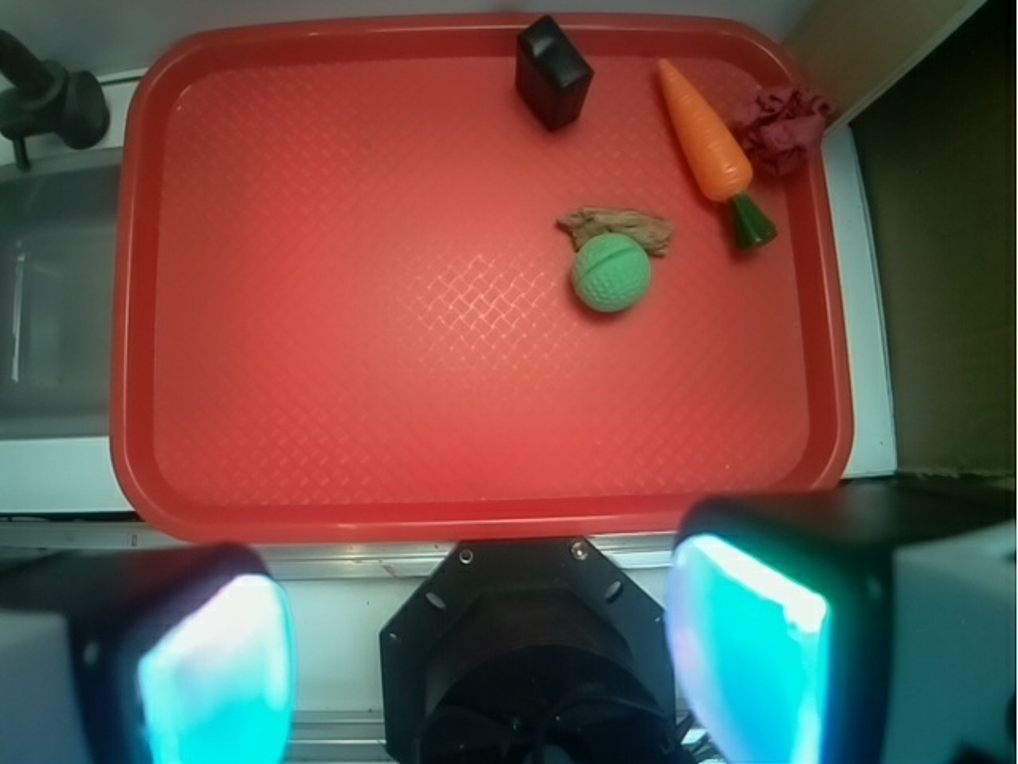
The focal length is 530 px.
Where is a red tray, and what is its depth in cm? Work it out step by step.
Location: (318, 494)
Edge pixels: (117, 290), (836, 264)
Span in the image = √((836 − 117)² + (290 − 264)²) = 719 px
True span ≈ 41.0 cm
Depth = focal length × true span / span in the image = 530 × 41.0 / 719 = 30.2 cm
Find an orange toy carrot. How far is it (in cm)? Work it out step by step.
Location: (708, 140)
Edge pixels: (687, 165), (737, 140)
Span in the image = √((737 − 687)² + (165 − 140)²) = 56 px
True span ≈ 3.0 cm
Depth = focal length × true span / span in the image = 530 × 3.0 / 56 = 28.4 cm
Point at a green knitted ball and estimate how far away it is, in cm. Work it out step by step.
Location: (613, 272)
Edge pixels: (571, 272), (651, 272)
Span in the image = 651 − 571 = 80 px
True span ≈ 4.1 cm
Depth = focal length × true span / span in the image = 530 × 4.1 / 80 = 27.2 cm
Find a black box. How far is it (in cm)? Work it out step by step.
Location: (552, 70)
Edge pixels: (520, 34), (579, 113)
Span in the image = √((579 − 520)² + (113 − 34)²) = 99 px
True span ≈ 5.3 cm
Depth = focal length × true span / span in the image = 530 × 5.3 / 99 = 28.4 cm
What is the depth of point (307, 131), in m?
0.307
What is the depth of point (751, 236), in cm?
29.2
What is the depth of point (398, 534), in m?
0.275
